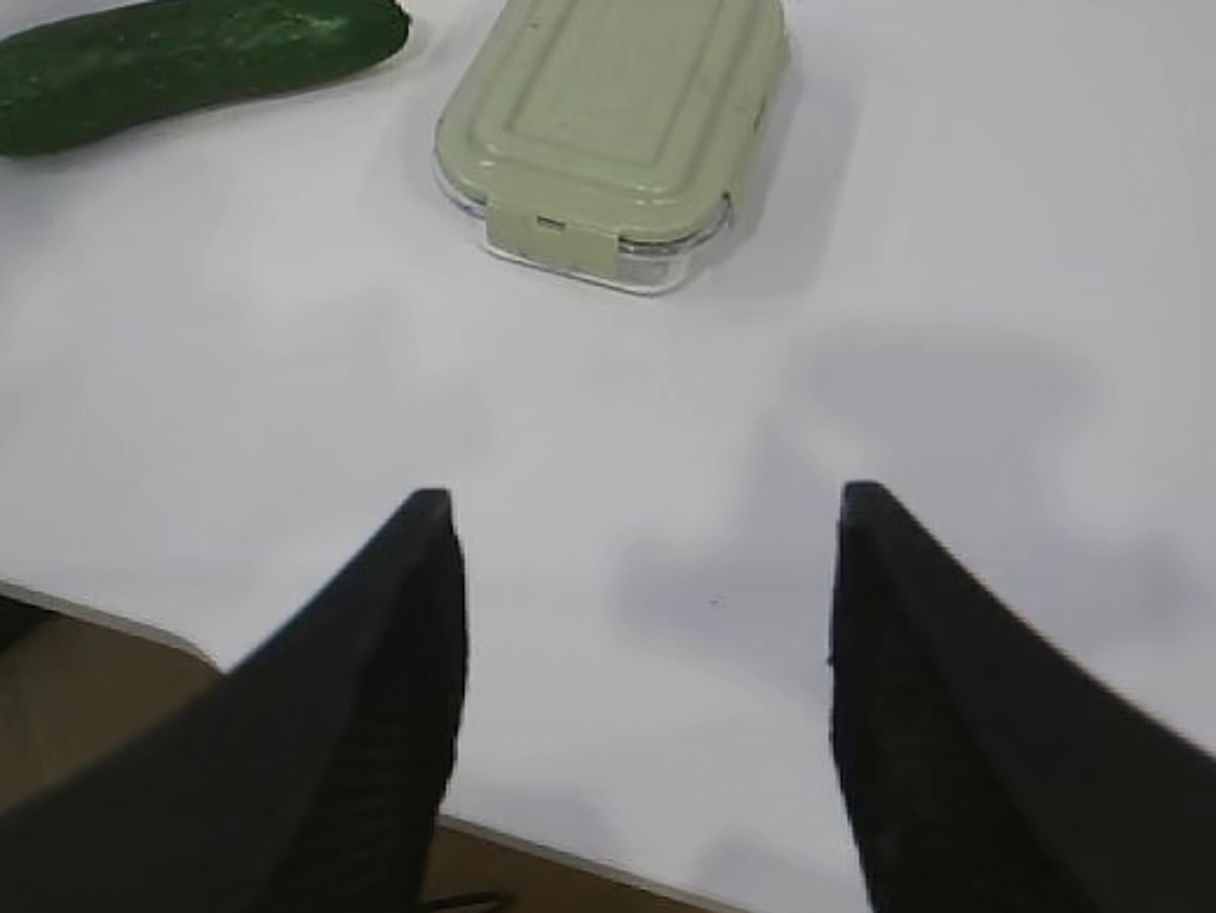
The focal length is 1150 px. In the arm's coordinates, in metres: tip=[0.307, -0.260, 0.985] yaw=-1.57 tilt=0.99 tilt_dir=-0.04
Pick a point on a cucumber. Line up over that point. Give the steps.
Cucumber: at (170, 62)
Going straight down, the gripper lands at: (574, 872)
Error right in the picture ~ -0.156 m
Error up in the picture ~ 0.272 m
Picture right, in the arm's axes = (cos(yaw), sin(yaw)) = (cos(-1.57), sin(-1.57)) = (0.001, -1.000)
Picture up, in the arm's axes = (-sin(yaw), cos(yaw)) = (1.000, 0.001)
Move = error right * picture right + error up * picture up = -0.156 * (0.001, -1.000) + 0.272 * (1.000, 0.001) = (0.272, 0.156) m
New position = tip + move = (0.307, -0.260) + (0.272, 0.156) = (0.579, -0.104) m
Length of the move = sqrt(0.272**2 + 0.156**2) = 0.314 m
Lined up already (within 0.02 m)? 0.314 >= 0.02, so no
